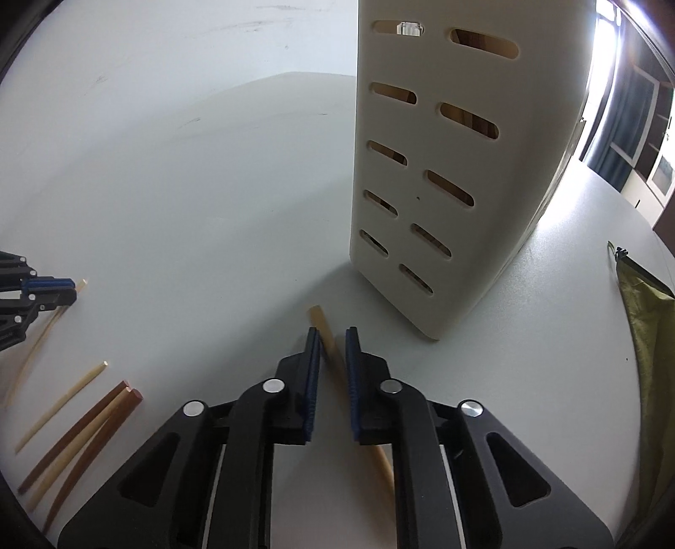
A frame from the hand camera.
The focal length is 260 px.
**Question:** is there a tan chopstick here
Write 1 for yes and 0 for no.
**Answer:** 1

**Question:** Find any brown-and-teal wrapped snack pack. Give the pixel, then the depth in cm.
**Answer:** no brown-and-teal wrapped snack pack in this image

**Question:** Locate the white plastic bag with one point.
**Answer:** no white plastic bag visible

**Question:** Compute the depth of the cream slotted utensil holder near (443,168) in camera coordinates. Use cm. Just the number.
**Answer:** 7.2

